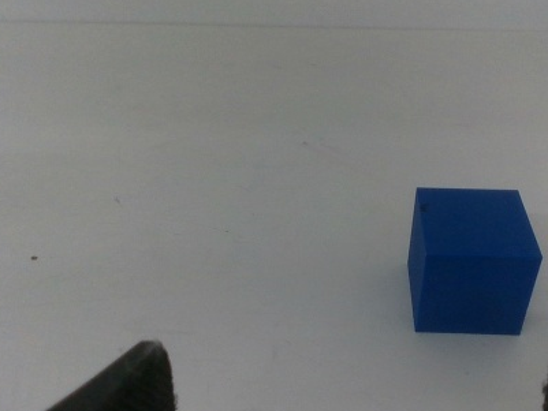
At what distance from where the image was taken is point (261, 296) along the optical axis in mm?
324

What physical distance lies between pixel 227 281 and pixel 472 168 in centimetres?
18.9

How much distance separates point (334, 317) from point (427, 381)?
5.7 cm

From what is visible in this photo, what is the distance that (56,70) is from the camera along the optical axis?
1.765ft

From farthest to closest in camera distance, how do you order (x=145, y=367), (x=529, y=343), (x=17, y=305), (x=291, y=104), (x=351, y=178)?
(x=291, y=104) → (x=351, y=178) → (x=17, y=305) → (x=529, y=343) → (x=145, y=367)

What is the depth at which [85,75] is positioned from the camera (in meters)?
0.530

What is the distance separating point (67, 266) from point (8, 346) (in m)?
0.055

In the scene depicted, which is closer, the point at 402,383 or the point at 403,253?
the point at 402,383

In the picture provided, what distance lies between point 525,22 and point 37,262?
49.6 centimetres

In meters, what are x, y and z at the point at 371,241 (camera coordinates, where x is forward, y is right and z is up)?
(0.356, 0.056, -0.021)

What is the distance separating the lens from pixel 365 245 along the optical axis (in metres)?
0.354

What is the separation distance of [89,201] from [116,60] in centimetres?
20.3

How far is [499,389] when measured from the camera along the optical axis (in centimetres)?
27.3

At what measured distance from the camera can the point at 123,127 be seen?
0.462 metres

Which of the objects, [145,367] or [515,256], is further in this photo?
[515,256]

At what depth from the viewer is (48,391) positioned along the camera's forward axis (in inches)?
11.18

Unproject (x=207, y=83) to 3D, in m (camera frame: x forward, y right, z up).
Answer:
(0.516, -0.054, 0.100)

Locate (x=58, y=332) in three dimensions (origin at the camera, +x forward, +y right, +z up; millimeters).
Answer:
(311, -104, -62)

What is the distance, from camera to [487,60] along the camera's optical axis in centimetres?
55.0

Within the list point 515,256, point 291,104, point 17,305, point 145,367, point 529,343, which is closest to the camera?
point 145,367

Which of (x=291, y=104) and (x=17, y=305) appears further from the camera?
(x=291, y=104)

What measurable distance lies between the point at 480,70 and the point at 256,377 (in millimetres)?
371

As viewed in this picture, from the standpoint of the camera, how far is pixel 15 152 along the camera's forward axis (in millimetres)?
439
